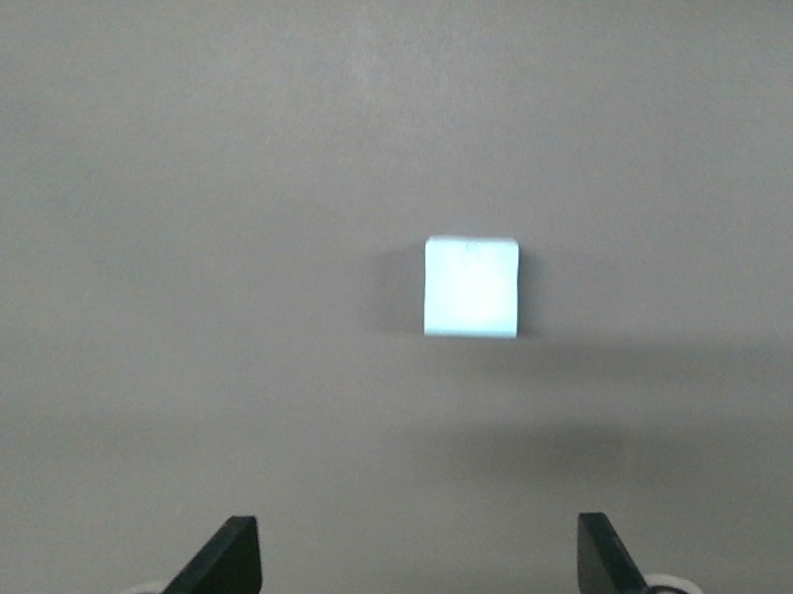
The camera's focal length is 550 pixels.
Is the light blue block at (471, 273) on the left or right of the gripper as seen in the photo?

right

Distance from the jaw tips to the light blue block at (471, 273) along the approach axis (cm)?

21.0 cm

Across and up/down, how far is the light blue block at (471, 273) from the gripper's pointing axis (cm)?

2.1 cm to the right / 9.1 cm up

